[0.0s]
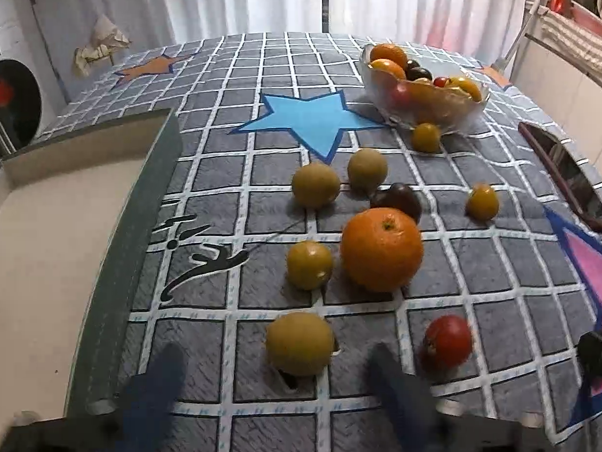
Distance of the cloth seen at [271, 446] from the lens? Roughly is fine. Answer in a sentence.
It's 10 cm away.
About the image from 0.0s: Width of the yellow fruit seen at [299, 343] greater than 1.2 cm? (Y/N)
Y
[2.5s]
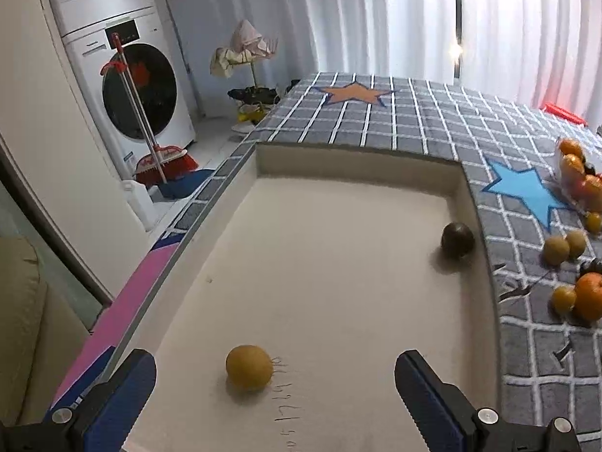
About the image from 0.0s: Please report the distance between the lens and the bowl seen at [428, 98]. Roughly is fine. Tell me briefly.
Approximately 19 cm.
